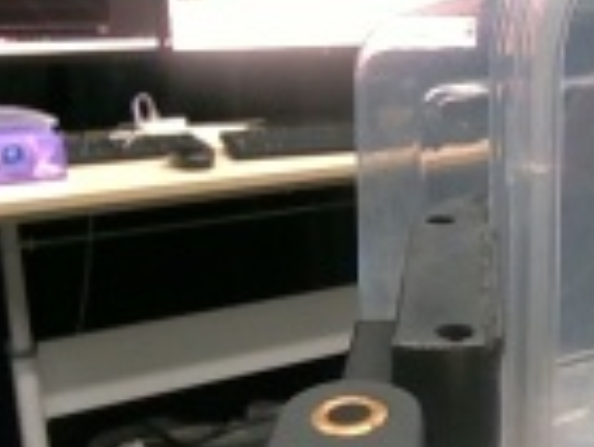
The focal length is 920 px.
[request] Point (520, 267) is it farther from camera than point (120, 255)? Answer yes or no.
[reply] no
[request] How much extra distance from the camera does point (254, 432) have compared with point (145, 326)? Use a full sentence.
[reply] Compared with point (145, 326), point (254, 432) is farther from the lens by 0.31 meters.
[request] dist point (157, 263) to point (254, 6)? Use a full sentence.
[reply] The Euclidean distance from point (157, 263) to point (254, 6) measures 0.59 meters.
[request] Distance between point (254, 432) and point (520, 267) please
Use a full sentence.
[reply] distance from point (254, 432) to point (520, 267) is roughly 2.15 meters
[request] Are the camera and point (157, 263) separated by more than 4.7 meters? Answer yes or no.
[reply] no
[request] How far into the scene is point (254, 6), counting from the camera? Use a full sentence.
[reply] Relative to the camera, point (254, 6) sits at a depth of 1.75 meters.
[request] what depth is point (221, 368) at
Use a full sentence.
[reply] Point (221, 368) appears at a camera distance of 1.91 meters.
